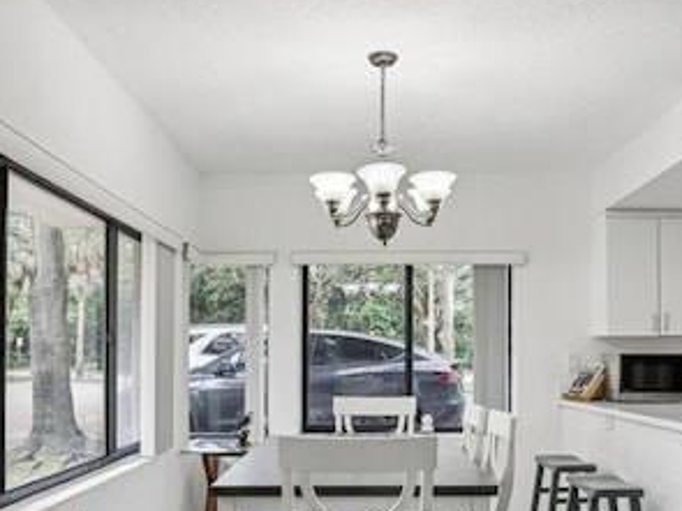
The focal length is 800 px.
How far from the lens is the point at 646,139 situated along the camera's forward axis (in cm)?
467

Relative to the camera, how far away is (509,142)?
5003mm

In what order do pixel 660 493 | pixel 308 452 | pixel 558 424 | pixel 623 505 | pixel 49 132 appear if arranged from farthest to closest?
pixel 558 424, pixel 623 505, pixel 660 493, pixel 49 132, pixel 308 452

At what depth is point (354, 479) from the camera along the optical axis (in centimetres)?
268

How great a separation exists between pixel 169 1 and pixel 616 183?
10.6 feet

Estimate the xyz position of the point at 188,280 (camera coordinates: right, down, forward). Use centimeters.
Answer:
(-107, 19, 569)

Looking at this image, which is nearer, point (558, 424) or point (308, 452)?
point (308, 452)

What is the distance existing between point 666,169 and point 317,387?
2823mm

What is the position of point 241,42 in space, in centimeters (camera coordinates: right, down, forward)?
(-41, -86, 345)

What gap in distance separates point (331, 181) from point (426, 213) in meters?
0.45

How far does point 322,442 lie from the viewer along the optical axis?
7.82ft

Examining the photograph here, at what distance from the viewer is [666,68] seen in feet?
12.2

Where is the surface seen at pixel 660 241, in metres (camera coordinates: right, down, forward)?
(2.15, -0.09, 5.39)

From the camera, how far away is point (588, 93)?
161 inches

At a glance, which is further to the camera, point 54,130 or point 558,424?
point 558,424

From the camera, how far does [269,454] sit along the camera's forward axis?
11.7ft

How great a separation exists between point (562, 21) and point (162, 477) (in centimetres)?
328

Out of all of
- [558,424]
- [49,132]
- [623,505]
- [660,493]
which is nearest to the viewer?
[49,132]

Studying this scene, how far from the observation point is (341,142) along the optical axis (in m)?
5.04

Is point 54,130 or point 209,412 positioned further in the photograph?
point 209,412

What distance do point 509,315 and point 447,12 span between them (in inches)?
122

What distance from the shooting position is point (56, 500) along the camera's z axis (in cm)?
310

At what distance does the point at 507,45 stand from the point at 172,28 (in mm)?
1366
